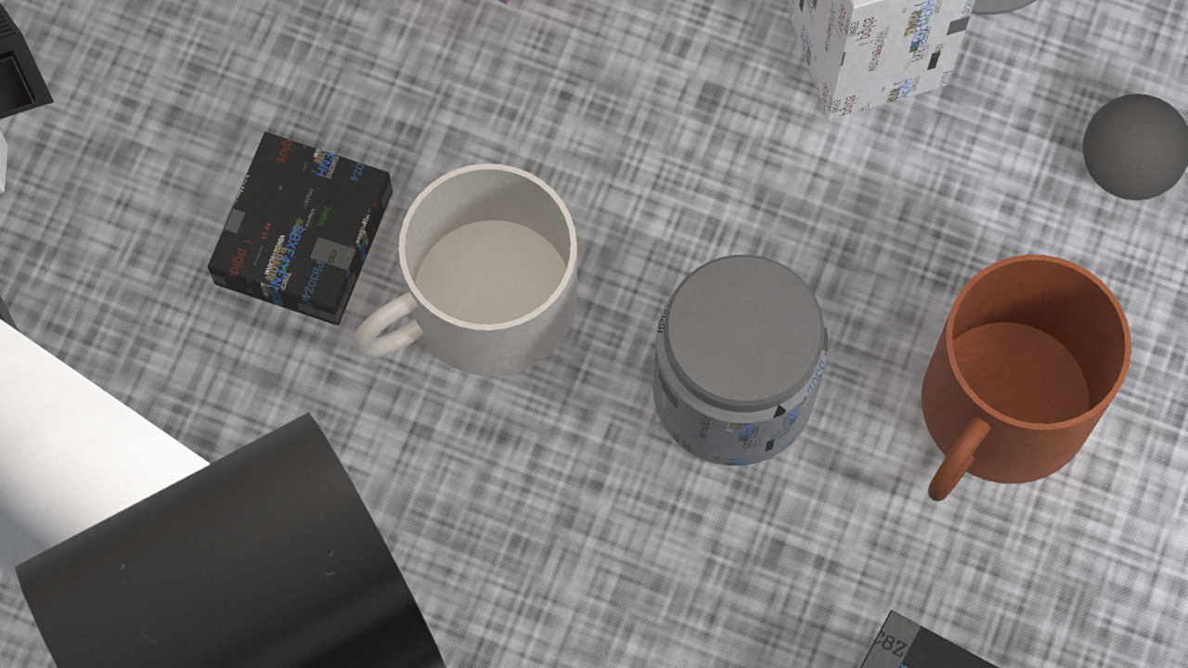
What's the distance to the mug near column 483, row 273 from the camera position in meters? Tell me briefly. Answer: I'd say 1.38 m.
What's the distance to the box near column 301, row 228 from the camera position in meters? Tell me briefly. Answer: I'd say 1.36 m.
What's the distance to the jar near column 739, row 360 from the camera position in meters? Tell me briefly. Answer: I'd say 1.26 m.
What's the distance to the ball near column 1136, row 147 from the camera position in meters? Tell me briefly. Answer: I'd say 1.35 m.
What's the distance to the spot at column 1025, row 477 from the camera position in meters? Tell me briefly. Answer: I'd say 1.33 m.
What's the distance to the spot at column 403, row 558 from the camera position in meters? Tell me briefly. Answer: I'd say 1.33 m.
